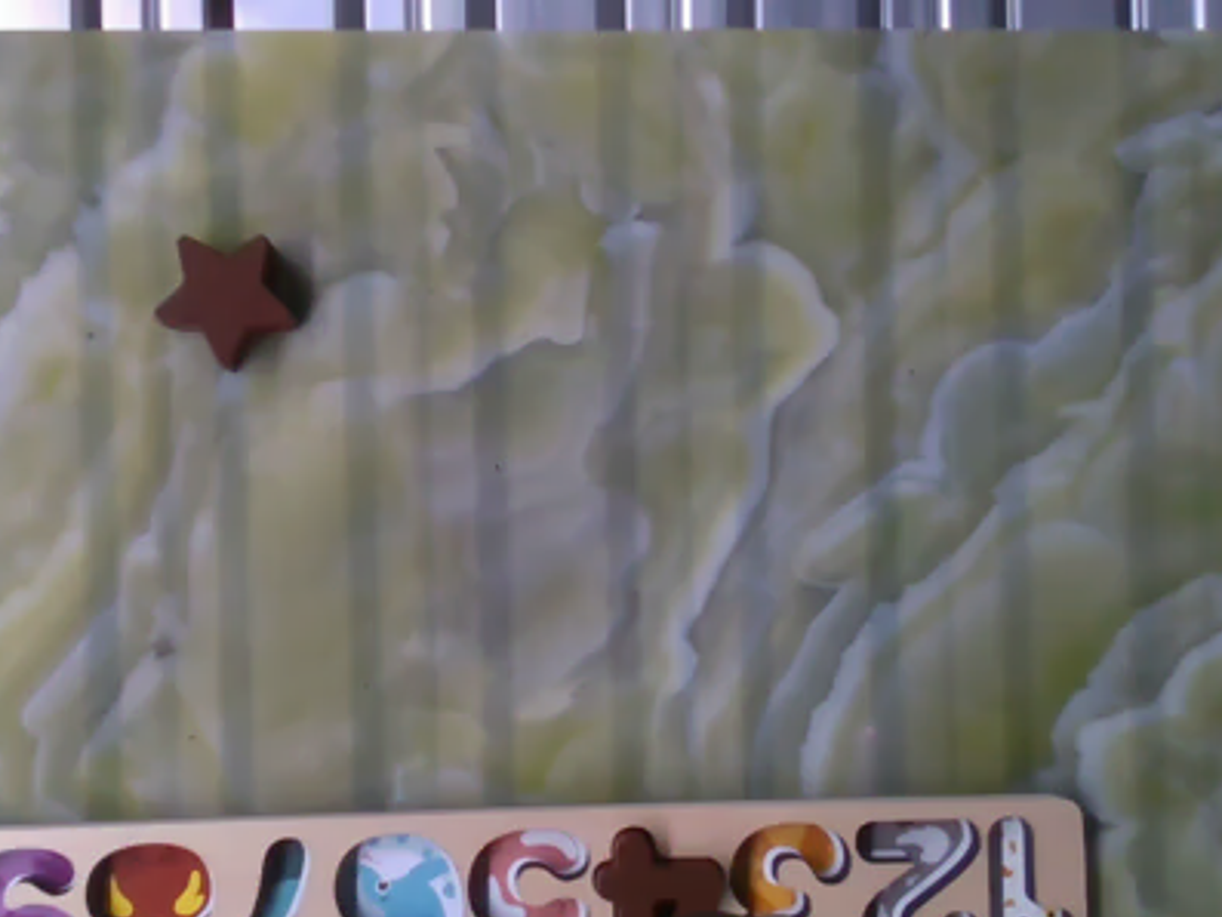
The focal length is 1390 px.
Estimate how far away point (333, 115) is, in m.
0.423
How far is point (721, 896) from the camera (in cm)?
41.5
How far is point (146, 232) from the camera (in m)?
0.422
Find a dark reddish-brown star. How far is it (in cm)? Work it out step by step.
Position in the image: (226, 300)
Opposite edges: (161, 303), (284, 303)
Apparent size = 284 − 161 = 123 px
Real size ≈ 3.6 cm
Depth = focal length × real size ÷ apparent size = 1390 × 3.6 ÷ 123 = 40.7 cm
